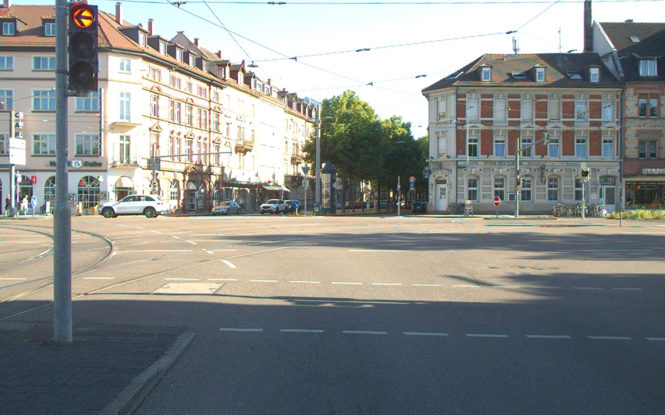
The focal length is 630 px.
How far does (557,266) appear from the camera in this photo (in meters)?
13.9

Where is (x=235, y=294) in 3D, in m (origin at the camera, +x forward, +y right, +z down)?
(9.21, -1.41, 1.21)

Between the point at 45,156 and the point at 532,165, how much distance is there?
44.3m

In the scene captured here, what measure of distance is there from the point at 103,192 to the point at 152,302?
5189 centimetres

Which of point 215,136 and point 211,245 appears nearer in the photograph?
point 211,245

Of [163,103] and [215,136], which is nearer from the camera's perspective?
[163,103]

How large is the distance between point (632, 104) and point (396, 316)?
5809 cm

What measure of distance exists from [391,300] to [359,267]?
3.81 m

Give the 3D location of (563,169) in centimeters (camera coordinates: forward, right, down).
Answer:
(5824, 2115, -336)

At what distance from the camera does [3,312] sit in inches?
302

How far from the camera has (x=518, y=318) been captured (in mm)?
8053

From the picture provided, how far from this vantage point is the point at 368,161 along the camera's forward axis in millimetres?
69456

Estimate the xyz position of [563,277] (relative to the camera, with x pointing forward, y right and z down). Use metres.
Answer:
(12.11, 4.38, 1.26)

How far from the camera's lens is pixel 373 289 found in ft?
33.2

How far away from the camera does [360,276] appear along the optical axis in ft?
37.8

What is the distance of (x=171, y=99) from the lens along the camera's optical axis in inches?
2529

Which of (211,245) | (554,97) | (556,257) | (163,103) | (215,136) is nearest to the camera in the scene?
(556,257)

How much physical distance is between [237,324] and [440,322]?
243cm

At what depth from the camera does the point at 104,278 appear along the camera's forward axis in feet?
34.8

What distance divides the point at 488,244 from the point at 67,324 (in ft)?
48.4

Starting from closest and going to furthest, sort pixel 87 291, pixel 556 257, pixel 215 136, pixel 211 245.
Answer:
pixel 87 291, pixel 556 257, pixel 211 245, pixel 215 136

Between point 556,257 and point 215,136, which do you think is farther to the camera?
point 215,136

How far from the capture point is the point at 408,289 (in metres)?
10.2
